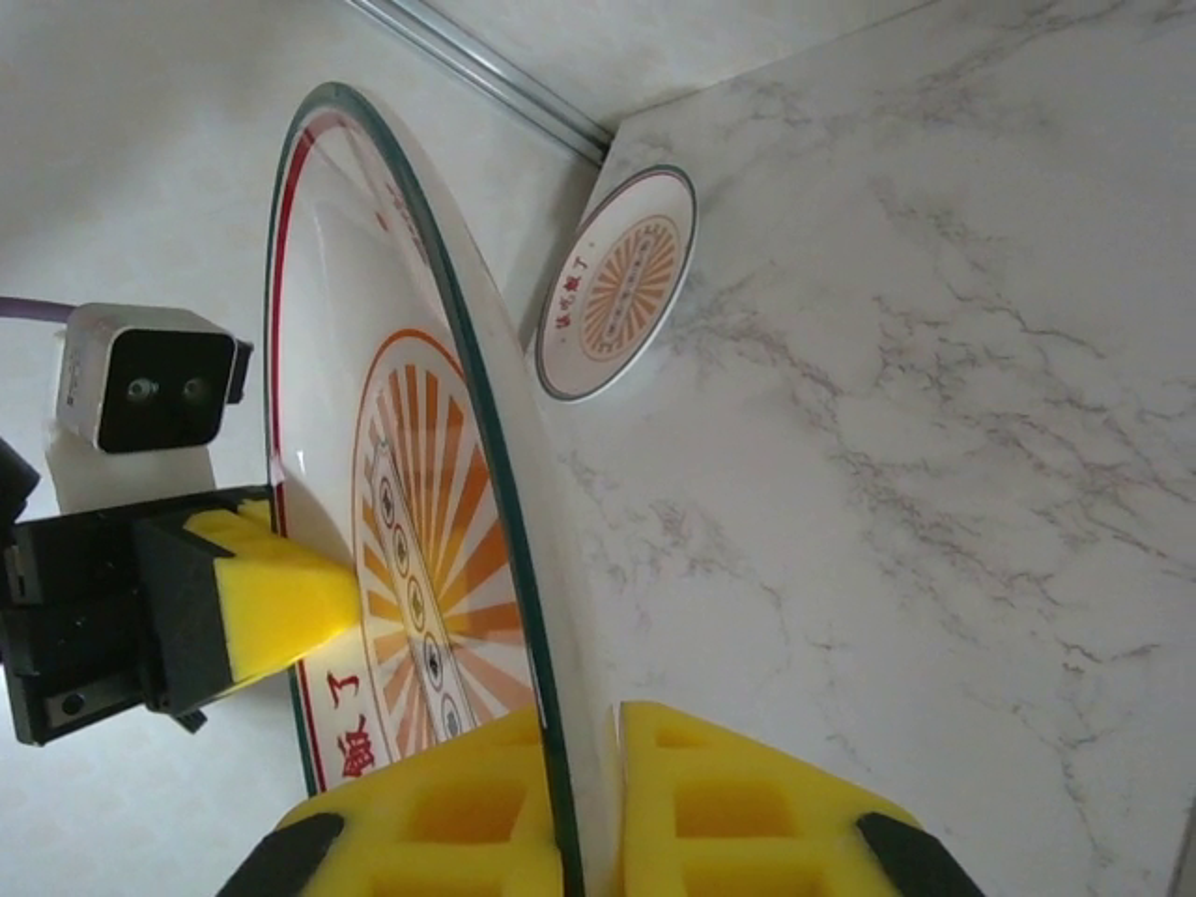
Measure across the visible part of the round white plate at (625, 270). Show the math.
Physical span ≈ 20.1 cm
Opposite edges: (559, 399), (675, 167)
Span in the image = sqrt((675 - 559)^2 + (399 - 167)^2) = 259 px
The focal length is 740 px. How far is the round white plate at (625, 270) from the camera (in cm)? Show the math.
Distance = focal length * physical span / span in the image = 740 * 20.1 / 259 = 57.4 cm
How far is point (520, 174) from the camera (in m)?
0.763
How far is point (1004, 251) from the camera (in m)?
0.329
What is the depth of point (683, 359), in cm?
50.3
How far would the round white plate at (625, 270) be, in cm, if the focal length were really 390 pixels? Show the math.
Distance = focal length * physical span / span in the image = 390 * 20.1 / 259 = 30.3 cm
